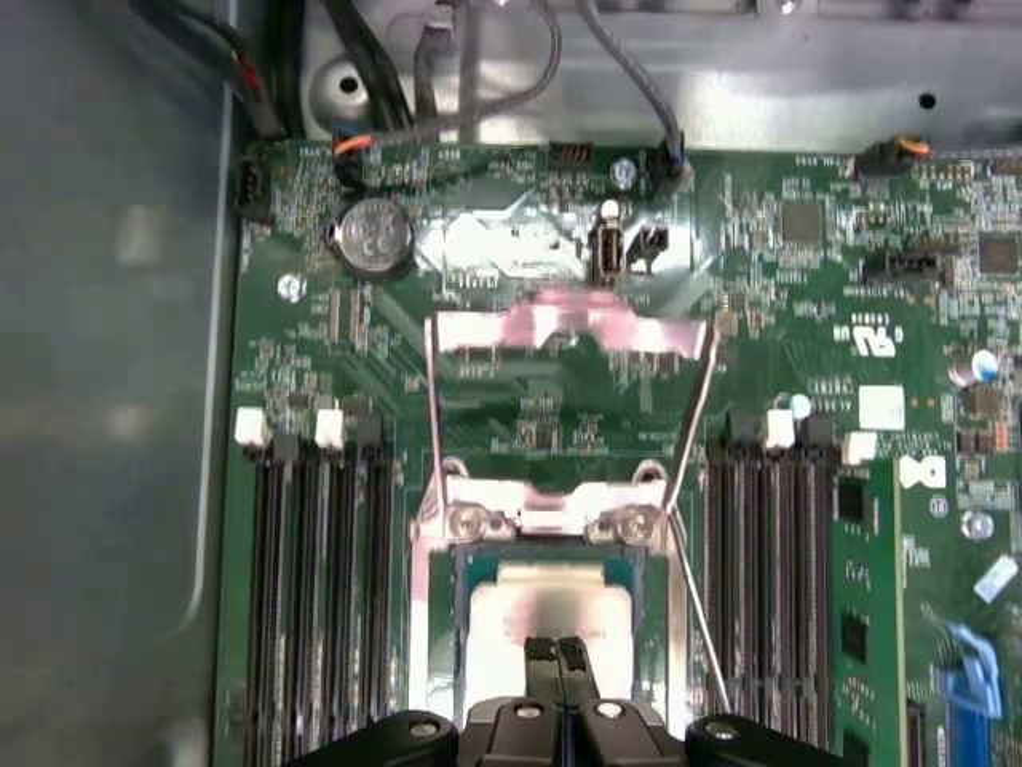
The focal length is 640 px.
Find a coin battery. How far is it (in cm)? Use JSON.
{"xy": [371, 238], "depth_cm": 17.5}
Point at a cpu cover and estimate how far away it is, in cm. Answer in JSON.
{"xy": [567, 328], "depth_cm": 17.5}
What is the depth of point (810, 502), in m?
0.172
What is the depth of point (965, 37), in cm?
20.3
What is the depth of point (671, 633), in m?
0.172
